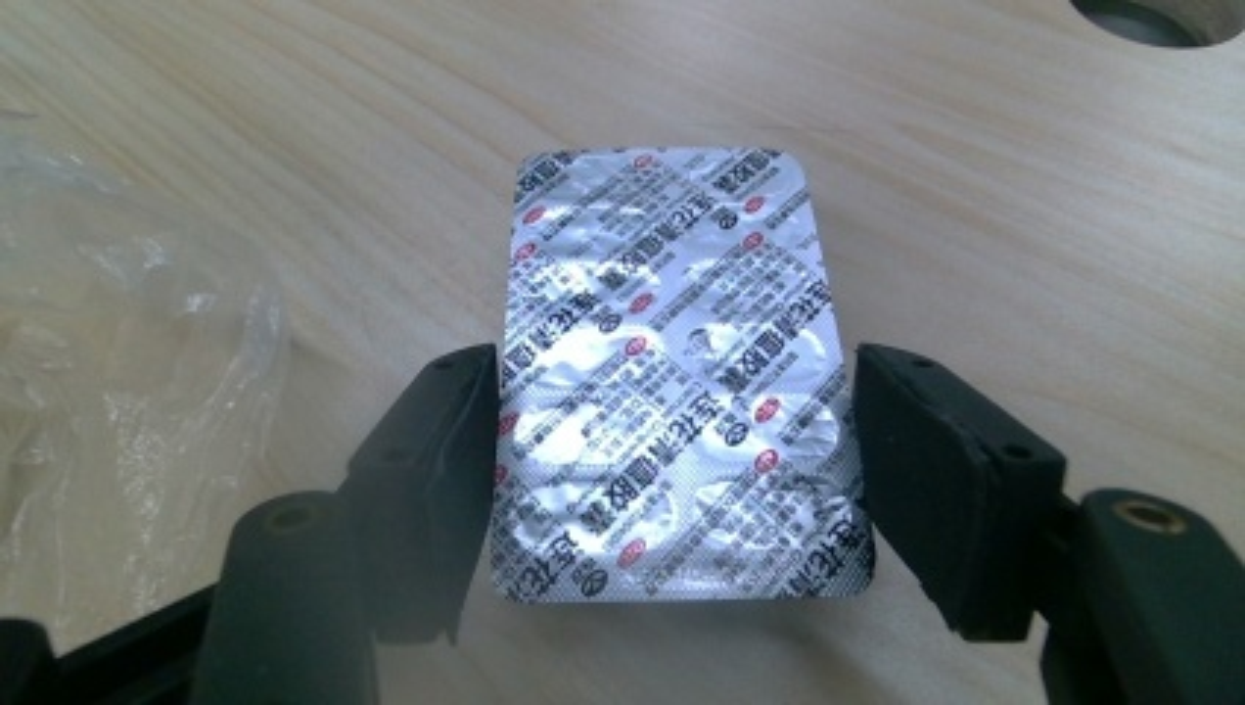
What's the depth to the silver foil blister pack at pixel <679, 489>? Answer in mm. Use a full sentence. Seen from the camera, the silver foil blister pack at pixel <679, 489> lies at a depth of 89 millimetres.
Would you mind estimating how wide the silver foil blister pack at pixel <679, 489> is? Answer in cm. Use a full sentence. The physical width of the silver foil blister pack at pixel <679, 489> comes out to 5.2 centimetres.
